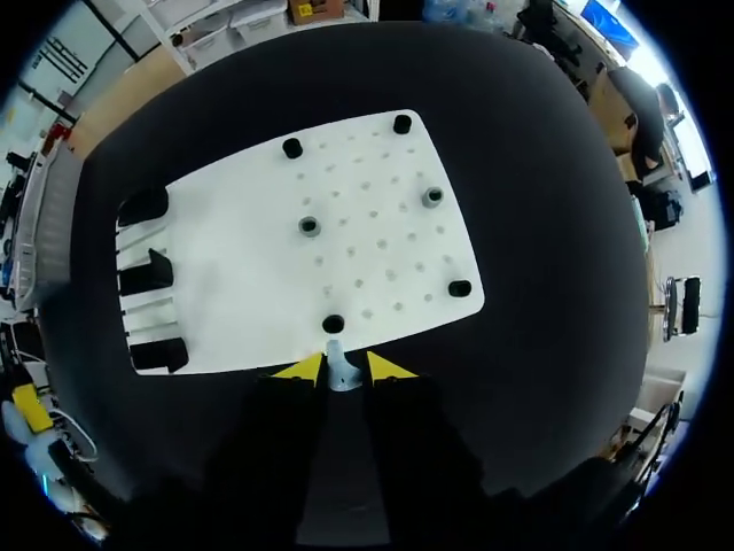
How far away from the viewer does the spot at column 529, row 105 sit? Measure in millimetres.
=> The spot at column 529, row 105 sits about 166 millimetres away.
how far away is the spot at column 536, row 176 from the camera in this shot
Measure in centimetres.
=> Approximately 15.8 centimetres.
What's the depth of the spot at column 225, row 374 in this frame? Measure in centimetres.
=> 14.8 centimetres, roughly.
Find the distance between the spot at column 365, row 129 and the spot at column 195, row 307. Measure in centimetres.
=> Somewhere around 17.7 centimetres.
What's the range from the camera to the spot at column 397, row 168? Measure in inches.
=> I'd estimate 6.0 inches.
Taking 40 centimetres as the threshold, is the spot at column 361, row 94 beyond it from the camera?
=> no
